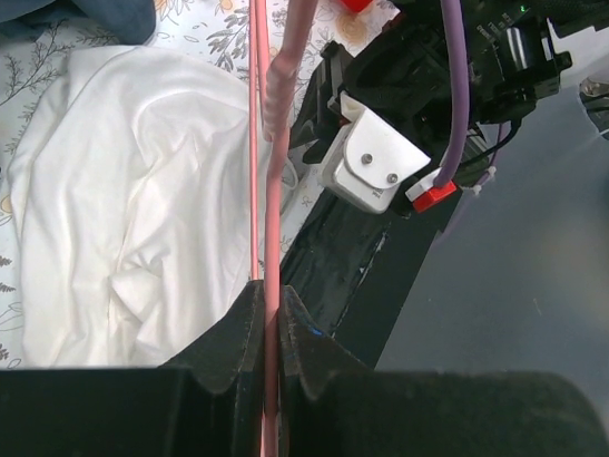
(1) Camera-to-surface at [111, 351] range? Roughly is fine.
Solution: 29 cm
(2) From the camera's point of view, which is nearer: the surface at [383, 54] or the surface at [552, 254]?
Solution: the surface at [383, 54]
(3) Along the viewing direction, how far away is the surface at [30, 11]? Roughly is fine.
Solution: 27 cm
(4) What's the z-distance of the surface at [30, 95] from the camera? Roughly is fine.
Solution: 31 cm
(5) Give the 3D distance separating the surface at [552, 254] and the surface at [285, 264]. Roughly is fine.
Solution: 38 cm
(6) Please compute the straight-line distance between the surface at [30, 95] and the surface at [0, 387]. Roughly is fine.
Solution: 35 cm
